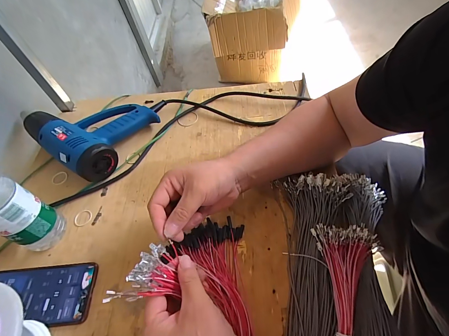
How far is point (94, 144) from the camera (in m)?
0.48
